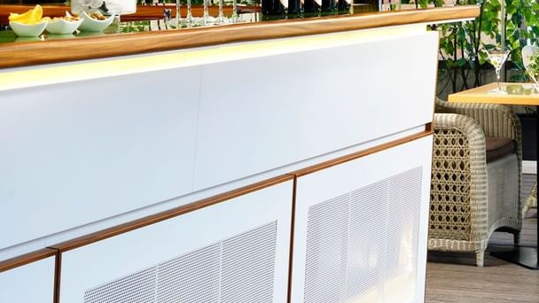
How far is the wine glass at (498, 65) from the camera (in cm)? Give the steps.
Edges: (507, 50), (496, 83)
Physical size ≈ 19.2 cm
Apparent size = √((507 - 496)² + (83 - 50)²) = 35 px
Focal length ≈ 1050 px
Depth = focal length × physical size / apparent size = 1050 × 19.2 / 35 = 576.0 cm
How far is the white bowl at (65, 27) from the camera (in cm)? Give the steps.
Edges: (46, 26), (79, 26)
Physical size ≈ 8.0 cm
Apparent size = 79 - 46 = 33 px
Depth = focal length × physical size / apparent size = 1050 × 8.0 / 33 = 254.5 cm
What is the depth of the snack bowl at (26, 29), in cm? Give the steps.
Edges: (9, 26), (47, 26)
Physical size ≈ 8.7 cm
Apparent size = 47 - 9 = 38 px
Depth = focal length × physical size / apparent size = 1050 × 8.7 / 38 = 240.4 cm
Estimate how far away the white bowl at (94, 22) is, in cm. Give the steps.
Edges: (79, 16), (114, 17)
Physical size ≈ 8.9 cm
Apparent size = √((114 - 79)² + (17 - 16)²) = 35 px
Depth = focal length × physical size / apparent size = 1050 × 8.9 / 35 = 267.0 cm
